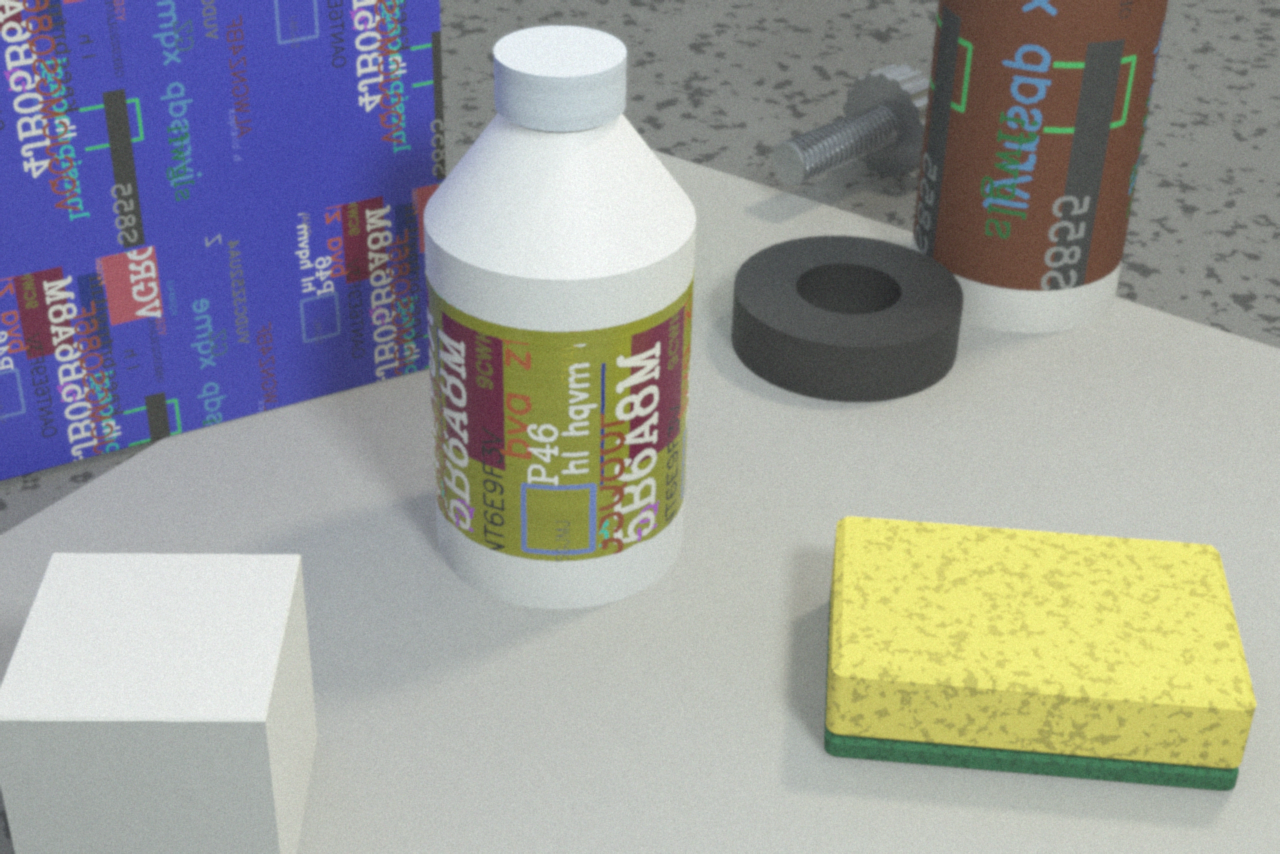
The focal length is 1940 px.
<question>Please report the distance between the lens and the bottle at 559,336.</question>
<answer>44.0 centimetres</answer>
<question>what length is the sponge at 1035,654</question>
<answer>9.3 centimetres</answer>
<question>how wide the roll of tape at 846,343 is?</question>
<answer>6.7 centimetres</answer>
<question>Measured side to side, is the bottle at 559,336 larger than 10 centimetres?</question>
<answer>no</answer>
<question>Tell me the distance from the viewpoint to the roll of tape at 846,343.</question>
<answer>55.9 centimetres</answer>
